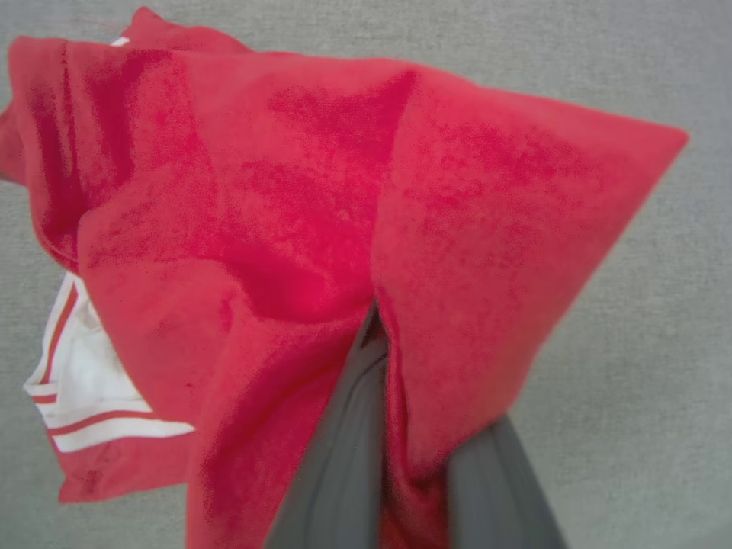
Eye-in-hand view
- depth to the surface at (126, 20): 169 mm
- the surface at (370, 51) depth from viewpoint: 162 mm
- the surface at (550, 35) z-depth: 164 mm
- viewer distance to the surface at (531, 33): 164 mm
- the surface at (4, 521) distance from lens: 165 mm
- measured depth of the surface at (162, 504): 172 mm
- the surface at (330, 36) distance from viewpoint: 162 mm
